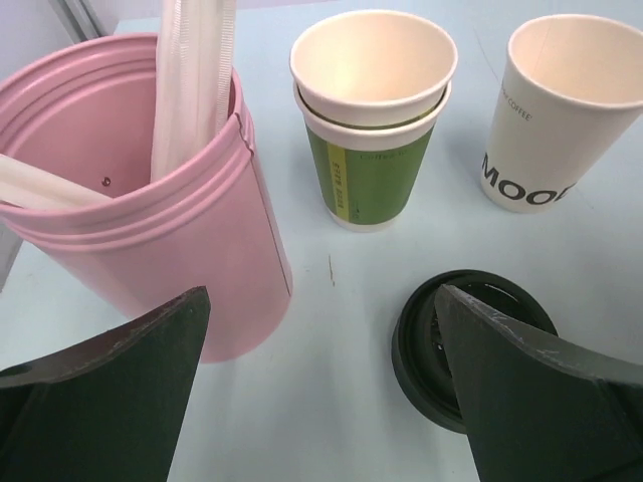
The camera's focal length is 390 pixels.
The distance from the surface at (149, 412) to the surface at (201, 378) is 15 centimetres.
The surface at (149, 412) is at a depth of 10 centimetres.
Checking the surface at (270, 34) against the surface at (265, 340), the farther from the camera turns out to be the surface at (270, 34).
The depth at the surface at (439, 102) is 21 centimetres.
Of the surface at (445, 400) and the surface at (201, 378), the one with the larger depth is the surface at (201, 378).
The camera sees the surface at (608, 171) at a depth of 32 centimetres.
